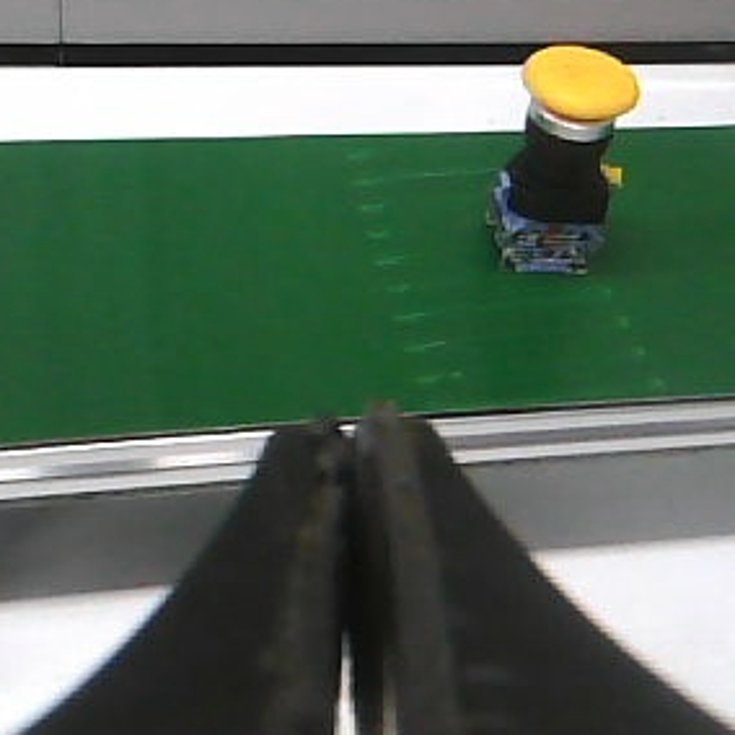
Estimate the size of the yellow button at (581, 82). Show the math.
Physical size ≈ 3.6 cm
Endpoints: (526, 82), (637, 82)
Size in the image = 637 - 526 = 111 px
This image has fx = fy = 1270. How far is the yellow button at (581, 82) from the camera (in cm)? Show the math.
Distance = focal length · physical size / size in the image = 1270 · 3.6 / 111 = 41.2 cm
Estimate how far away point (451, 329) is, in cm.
41.9
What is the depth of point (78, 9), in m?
0.638
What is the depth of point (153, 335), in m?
0.404
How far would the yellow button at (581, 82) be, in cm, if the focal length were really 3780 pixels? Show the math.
Distance = focal length · physical size / size in the image = 3780 · 3.6 / 111 = 122.6 cm
